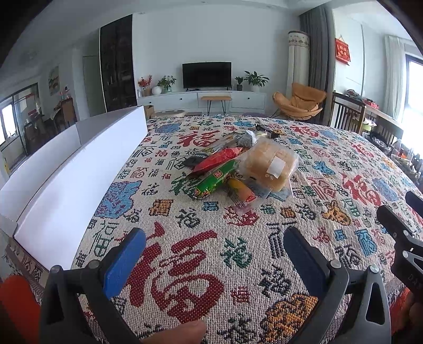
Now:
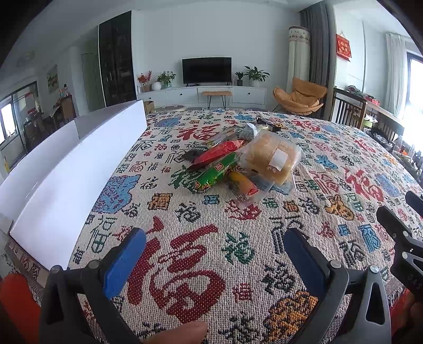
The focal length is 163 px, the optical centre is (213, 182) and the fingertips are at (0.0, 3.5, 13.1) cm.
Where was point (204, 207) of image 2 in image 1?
[203, 213]
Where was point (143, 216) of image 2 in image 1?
[145, 221]
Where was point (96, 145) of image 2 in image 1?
[99, 152]
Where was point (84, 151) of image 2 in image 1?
[87, 157]
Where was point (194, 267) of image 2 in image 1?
[194, 271]
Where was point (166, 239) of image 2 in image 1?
[167, 244]
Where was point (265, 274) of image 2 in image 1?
[262, 278]
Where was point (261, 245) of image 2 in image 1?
[259, 250]
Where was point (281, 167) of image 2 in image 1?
[278, 174]
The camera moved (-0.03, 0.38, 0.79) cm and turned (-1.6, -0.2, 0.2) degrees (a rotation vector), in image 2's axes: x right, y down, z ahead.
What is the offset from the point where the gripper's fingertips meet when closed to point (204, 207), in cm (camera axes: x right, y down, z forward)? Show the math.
Same point in image 1: (203, 213)
Lens distortion: small
Corrected for the turn = (203, 213) rotated by (1.6, 0.2, -0.2) degrees = (204, 208)
Parallax in y = 208 - 207 = 1 px, too small to triangulate
Estimated depth ~ 22.2 cm
Right of the camera = (x - centre x) * depth / focal length = (204 - 213) * 22.2 / 163 = -1.2 cm
Down from the camera = (y - centre y) * depth / focal length = (207 - 182) * 22.2 / 163 = 3.4 cm
Offset = (right, down, depth) - fingertips = (-1.2, 3.4, 22.2) - (0.0, 3.5, 13.1) = (-1.2, -0.1, 9.1) cm
Would the fingertips close on that exact spot? no
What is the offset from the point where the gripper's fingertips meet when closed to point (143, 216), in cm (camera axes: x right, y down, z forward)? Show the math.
Same point in image 1: (145, 221)
Lens distortion: small
Corrected for the turn = (145, 221) rotated by (1.6, 0.2, -0.2) degrees = (146, 216)
Parallax in x = 146 - 143 = 3 px, too small to triangulate
Estimated depth ~ 20.8 cm
Right of the camera ~ -9.7 cm
Down from the camera ~ 4.7 cm
Offset = (right, down, depth) - fingertips = (-9.7, 4.7, 20.8) - (0.0, 3.5, 13.1) = (-9.7, 1.2, 7.7) cm
Would the fingertips close on that exact spot? no
